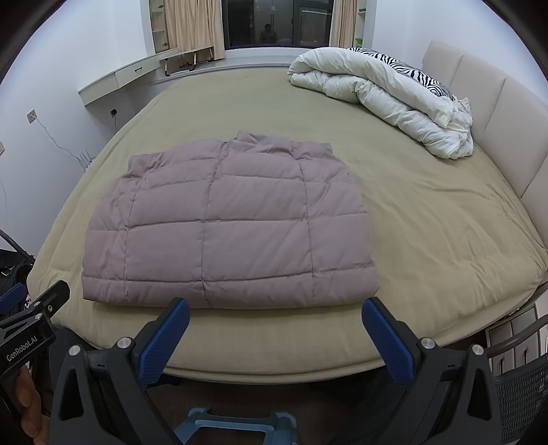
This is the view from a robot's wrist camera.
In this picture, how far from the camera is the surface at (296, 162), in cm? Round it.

It's about 33 centimeters away.

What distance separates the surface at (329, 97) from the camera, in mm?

Maybe 844 millimeters.

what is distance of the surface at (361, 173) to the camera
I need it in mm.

Somewhere near 451 millimeters.

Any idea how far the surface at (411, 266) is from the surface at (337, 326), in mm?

Close to 180 millimeters.

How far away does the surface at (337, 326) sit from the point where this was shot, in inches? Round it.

Around 10 inches.

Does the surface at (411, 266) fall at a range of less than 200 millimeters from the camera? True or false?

false

